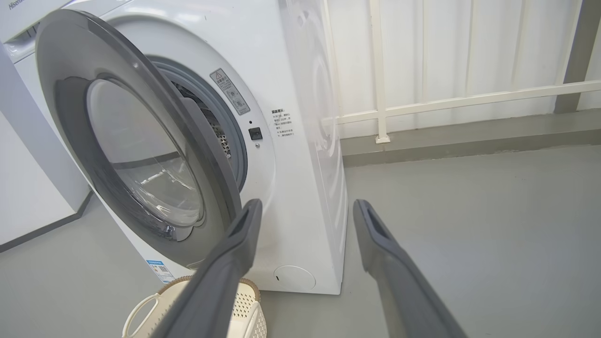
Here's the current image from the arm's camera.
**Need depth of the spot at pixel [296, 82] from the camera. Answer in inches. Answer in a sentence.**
The z-distance from the camera to the spot at pixel [296, 82] is 13.2 inches.

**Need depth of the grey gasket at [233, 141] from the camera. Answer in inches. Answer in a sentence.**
The z-distance from the camera to the grey gasket at [233, 141] is 16.3 inches.

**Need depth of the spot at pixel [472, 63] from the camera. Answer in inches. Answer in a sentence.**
The z-distance from the camera to the spot at pixel [472, 63] is 34.9 inches.

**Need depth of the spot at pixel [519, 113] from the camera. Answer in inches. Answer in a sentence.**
The z-distance from the camera to the spot at pixel [519, 113] is 38.0 inches.

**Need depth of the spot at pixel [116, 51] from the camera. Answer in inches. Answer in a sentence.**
The z-distance from the camera to the spot at pixel [116, 51] is 9.1 inches.

